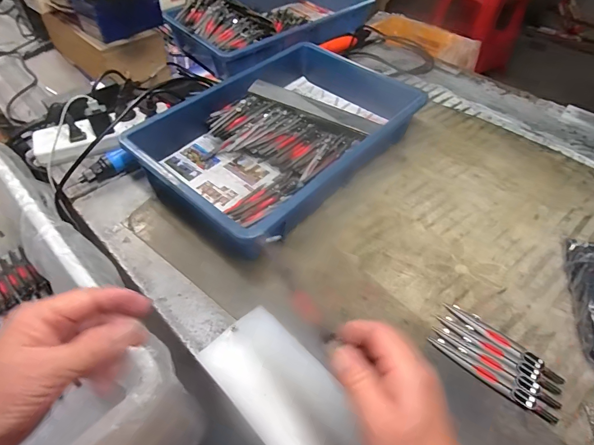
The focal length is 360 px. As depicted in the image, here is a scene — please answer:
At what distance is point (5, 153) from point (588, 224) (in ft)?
2.807

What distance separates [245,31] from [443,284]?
2.108 feet

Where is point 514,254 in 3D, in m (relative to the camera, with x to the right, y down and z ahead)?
(0.299, 0.043, 0.513)

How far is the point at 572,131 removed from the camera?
0.686 metres

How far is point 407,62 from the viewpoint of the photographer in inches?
32.89

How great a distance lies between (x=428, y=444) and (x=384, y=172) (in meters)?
0.440

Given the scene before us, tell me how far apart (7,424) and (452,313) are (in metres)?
0.427

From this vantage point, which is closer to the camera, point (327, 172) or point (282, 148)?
point (327, 172)

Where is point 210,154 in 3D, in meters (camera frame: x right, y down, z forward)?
(-0.146, -0.114, 0.608)

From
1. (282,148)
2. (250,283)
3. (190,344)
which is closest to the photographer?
(190,344)

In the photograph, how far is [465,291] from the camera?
1.542 feet

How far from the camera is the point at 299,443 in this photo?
34.4cm

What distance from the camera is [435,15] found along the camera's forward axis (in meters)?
1.888

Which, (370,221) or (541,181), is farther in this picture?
(541,181)

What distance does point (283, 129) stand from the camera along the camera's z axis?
24.08 inches

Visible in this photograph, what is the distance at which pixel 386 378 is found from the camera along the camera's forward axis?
9.17 inches

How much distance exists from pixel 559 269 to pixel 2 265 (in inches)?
33.13

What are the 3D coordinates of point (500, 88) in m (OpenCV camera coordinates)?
(0.430, -0.284, 0.785)

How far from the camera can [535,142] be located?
2.195 ft

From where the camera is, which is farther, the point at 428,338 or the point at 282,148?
the point at 282,148

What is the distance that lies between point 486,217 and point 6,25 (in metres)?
1.231

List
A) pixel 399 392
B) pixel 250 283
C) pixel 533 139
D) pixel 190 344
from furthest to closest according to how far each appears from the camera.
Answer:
pixel 533 139 > pixel 250 283 > pixel 190 344 > pixel 399 392

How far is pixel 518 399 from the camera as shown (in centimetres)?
38.2
